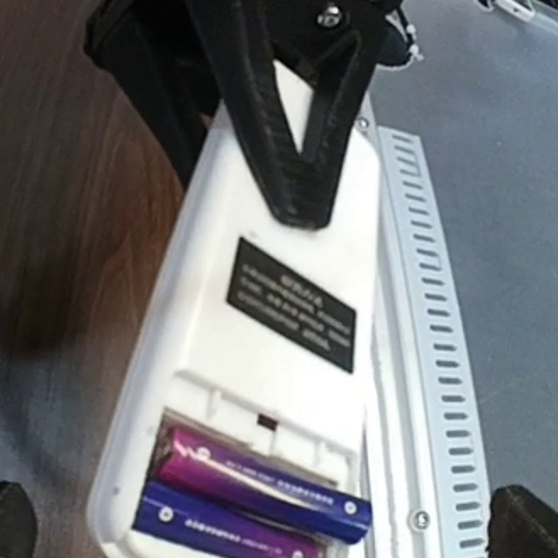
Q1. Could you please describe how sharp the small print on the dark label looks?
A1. Blurry and hard to read

Q2. How far above or below the gripper's pointing line does the white remote control seen at (265, 314) sit in the in-hand camera? Tell me briefly.
A2. Nudge it 1.0 in up.

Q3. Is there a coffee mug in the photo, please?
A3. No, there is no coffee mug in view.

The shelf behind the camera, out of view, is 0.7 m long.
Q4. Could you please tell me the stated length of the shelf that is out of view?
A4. 0.7 m

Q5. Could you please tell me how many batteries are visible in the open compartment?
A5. Two batteries

